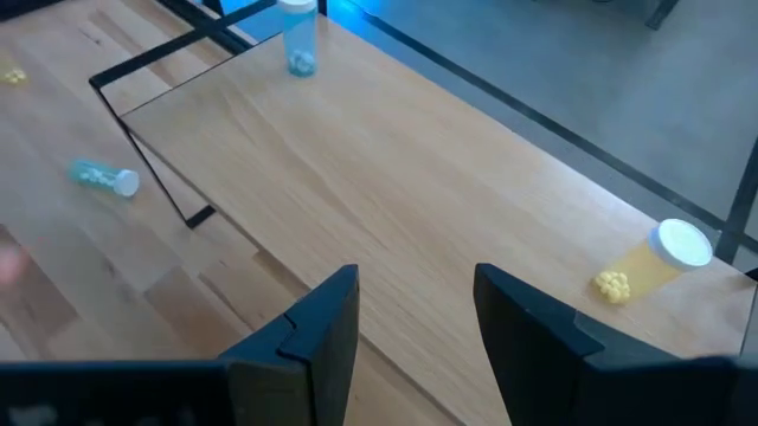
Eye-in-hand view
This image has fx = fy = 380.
- If the photo is rotated 180 degrees, on which side of the blue bottle seen at x=296, y=24 does the yellow medicine bottle seen at x=675, y=250 appear, left or right? Answer in JSON.
- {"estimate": "left"}
- Using a heat-style depth colormap where near is light and far is dark, would the yellow medicine bottle seen at x=675, y=250 or the blue bottle seen at x=296, y=24 be the lighter patch? Answer the blue bottle seen at x=296, y=24 or the yellow medicine bottle seen at x=675, y=250. Answer in JSON.
- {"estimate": "the yellow medicine bottle"}
- If the blue bottle seen at x=296, y=24 and the yellow medicine bottle seen at x=675, y=250 were packed into a tray keeping their left-to-right order from the photo, which end would the blue bottle seen at x=296, y=24 go in, left or right? Answer in JSON.
- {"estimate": "left"}
- Sorting objects by depth in ascending order, with depth measured from the camera, which comes last, the yellow medicine bottle seen at x=675, y=250 or the blue bottle seen at x=296, y=24? Answer in JSON.
- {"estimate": "the blue bottle"}
